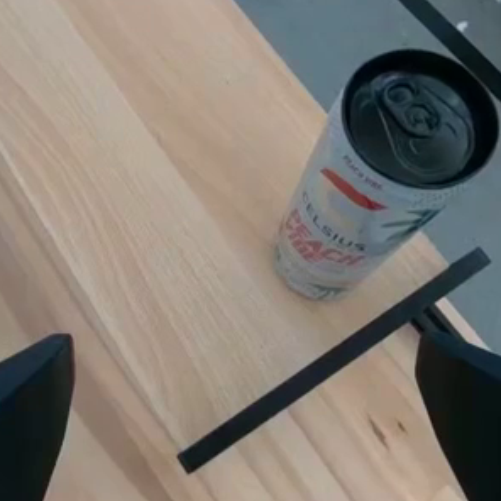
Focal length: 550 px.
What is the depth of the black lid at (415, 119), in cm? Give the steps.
Real size ~ 5.3 cm
Edges: (344, 119), (496, 119)
Size in pixels = 496 - 344 = 152 px
Depth = focal length * real size / size in pixels = 550 * 5.3 / 152 = 19.2 cm
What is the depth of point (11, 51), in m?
0.378
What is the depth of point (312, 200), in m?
0.237
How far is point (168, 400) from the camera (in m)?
0.308
